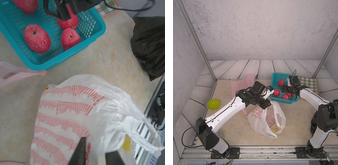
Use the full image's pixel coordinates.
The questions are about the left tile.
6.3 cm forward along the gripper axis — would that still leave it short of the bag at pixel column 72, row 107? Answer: Nope
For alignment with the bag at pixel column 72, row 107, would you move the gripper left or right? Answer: Left!
